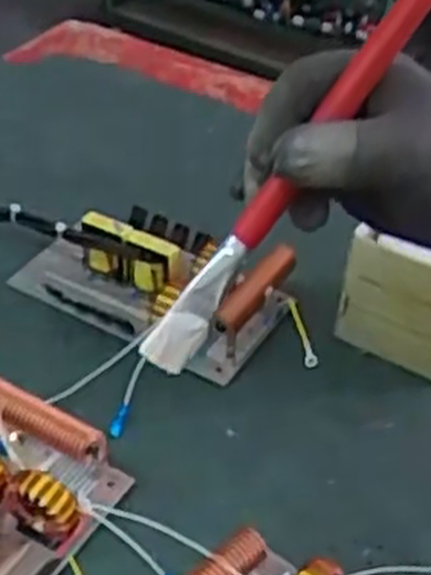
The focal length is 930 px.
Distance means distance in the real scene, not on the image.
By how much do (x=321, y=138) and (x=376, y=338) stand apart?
0.41m

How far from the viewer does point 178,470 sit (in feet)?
2.25

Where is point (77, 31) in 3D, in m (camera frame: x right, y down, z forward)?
(-0.189, -0.348, 1.327)

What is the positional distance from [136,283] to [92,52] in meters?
0.59

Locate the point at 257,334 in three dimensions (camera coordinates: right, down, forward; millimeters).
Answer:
(36, 41, 800)

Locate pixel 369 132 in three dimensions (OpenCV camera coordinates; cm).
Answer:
(6.7, -6.7, 41.3)

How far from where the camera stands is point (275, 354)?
793 millimetres

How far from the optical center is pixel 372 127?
0.42 m

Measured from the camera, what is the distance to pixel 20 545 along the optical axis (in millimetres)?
625

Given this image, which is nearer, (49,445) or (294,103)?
(294,103)

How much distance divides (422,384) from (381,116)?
1.334ft

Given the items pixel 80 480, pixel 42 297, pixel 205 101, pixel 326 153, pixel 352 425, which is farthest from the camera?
pixel 205 101

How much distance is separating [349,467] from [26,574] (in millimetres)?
257

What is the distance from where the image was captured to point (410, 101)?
423 mm

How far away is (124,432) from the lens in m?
0.70

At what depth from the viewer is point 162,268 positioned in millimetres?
815

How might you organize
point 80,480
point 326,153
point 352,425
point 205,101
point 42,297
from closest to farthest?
point 326,153, point 80,480, point 352,425, point 42,297, point 205,101

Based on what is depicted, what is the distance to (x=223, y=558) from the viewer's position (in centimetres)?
56.2

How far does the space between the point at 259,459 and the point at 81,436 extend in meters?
0.14

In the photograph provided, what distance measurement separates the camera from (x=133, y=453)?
0.69m

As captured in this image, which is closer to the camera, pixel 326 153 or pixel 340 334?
pixel 326 153

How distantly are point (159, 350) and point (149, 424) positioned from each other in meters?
0.30

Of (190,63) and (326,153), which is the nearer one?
(326,153)
